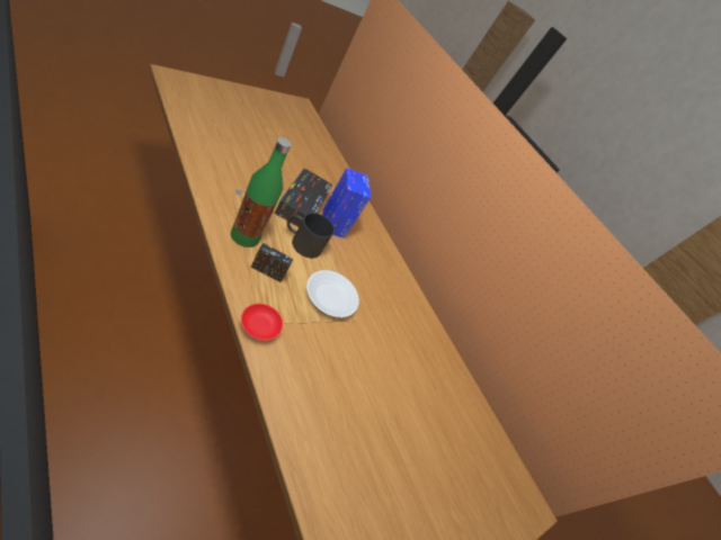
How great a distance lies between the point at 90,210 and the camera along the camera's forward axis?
1.740 metres

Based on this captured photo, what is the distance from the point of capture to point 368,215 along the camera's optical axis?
137.9 centimetres

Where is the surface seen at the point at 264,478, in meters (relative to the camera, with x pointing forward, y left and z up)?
(1.409, 0.331, -0.718)

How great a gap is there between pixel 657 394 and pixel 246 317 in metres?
0.887

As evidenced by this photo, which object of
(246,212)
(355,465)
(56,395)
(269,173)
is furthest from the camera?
(56,395)

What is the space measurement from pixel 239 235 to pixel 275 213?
7.00 inches

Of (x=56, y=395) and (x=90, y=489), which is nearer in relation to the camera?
(x=90, y=489)

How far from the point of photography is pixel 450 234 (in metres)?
1.264

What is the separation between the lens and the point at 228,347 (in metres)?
1.648

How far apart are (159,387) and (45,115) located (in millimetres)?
1484

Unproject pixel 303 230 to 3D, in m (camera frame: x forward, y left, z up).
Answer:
(1.066, 0.148, 0.104)

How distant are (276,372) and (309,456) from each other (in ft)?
0.585

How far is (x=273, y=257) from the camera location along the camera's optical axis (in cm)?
96.4

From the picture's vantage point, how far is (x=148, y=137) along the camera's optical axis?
2.173 m

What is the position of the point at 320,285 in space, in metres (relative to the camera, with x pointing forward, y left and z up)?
(1.069, 0.104, -0.040)

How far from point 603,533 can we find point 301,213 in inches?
82.53

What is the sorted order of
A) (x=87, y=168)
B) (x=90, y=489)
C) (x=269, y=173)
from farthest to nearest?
(x=87, y=168)
(x=90, y=489)
(x=269, y=173)

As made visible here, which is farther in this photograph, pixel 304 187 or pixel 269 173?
pixel 304 187

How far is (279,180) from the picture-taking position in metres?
0.916

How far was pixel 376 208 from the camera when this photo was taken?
60.17 inches

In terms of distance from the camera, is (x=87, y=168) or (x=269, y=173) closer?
(x=269, y=173)

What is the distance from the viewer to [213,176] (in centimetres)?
114.5

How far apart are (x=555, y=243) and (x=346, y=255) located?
1.822ft
